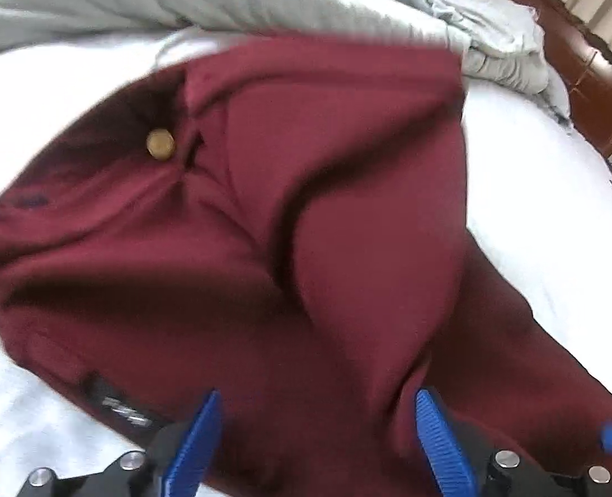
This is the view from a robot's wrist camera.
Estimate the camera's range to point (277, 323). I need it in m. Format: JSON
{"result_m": 0.169}

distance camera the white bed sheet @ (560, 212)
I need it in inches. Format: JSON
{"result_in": 21.0}

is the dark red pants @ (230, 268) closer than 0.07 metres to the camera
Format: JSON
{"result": false}

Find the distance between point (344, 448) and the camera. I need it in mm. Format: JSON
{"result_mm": 147}

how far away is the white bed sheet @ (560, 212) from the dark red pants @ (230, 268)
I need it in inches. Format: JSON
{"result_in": 25.5}

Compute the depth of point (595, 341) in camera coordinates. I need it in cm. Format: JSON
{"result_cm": 32.4}

